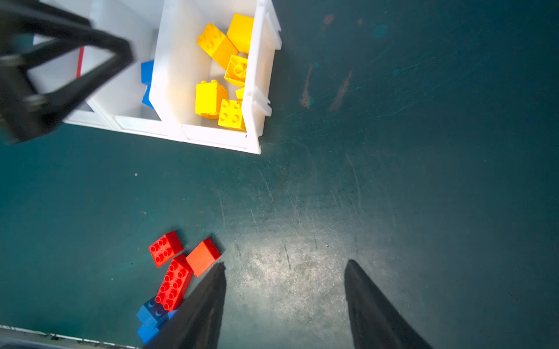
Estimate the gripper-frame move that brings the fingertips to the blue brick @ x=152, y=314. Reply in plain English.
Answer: 0.180 m left, 0.208 m down and 0.098 m forward.
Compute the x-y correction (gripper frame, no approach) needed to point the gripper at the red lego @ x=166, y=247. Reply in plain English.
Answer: The in-plane displacement from the gripper axis to the red lego @ x=166, y=247 amounts to 0.169 m left and 0.141 m down.
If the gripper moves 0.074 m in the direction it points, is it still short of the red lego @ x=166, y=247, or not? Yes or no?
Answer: yes
